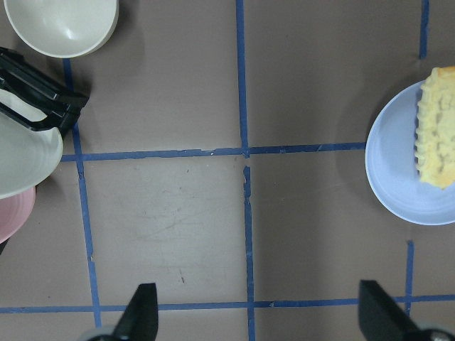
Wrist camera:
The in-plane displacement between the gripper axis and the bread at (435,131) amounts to 26 cm right and 8 cm up.
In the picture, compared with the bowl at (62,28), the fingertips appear lower.
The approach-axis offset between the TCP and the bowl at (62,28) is 30 cm.
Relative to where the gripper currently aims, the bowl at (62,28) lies 24 cm left and 22 cm up.
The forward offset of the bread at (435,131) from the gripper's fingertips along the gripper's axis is 28 cm.
